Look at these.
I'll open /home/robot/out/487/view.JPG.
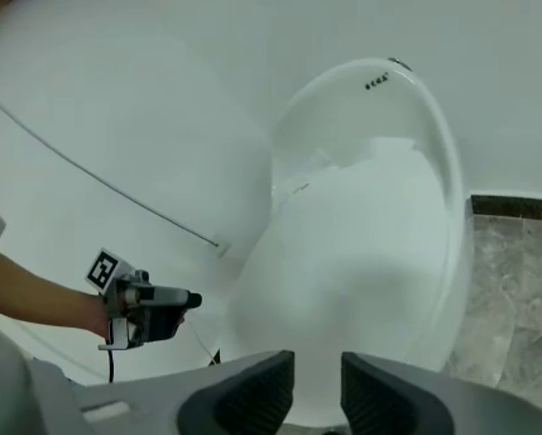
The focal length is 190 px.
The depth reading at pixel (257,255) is 40.9 centimeters.
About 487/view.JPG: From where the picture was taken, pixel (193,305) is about 30.7 centimeters away.
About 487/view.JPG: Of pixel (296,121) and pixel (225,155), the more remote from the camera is pixel (225,155).
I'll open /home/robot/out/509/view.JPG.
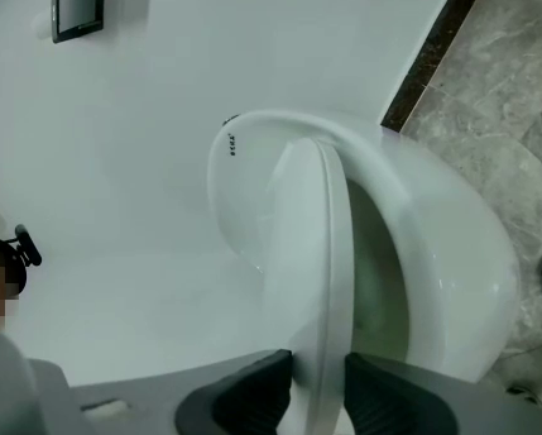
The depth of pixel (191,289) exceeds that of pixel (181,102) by 36.8 centimeters.
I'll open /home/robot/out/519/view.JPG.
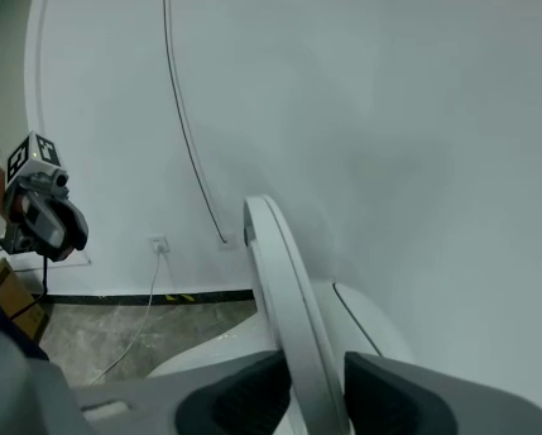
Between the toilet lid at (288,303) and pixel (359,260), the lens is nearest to the toilet lid at (288,303).
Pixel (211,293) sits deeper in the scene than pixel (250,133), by 31.5 centimeters.
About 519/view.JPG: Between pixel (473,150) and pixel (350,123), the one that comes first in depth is pixel (473,150).
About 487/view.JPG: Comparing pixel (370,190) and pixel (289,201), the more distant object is pixel (289,201).
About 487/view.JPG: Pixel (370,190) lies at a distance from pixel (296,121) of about 27.3 centimeters.
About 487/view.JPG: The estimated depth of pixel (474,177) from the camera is 42.1 centimeters.
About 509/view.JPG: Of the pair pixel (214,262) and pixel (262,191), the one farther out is pixel (214,262).
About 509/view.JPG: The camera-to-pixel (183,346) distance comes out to 75.7 centimeters.
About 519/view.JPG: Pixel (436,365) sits 27.9 centimeters from the camera.
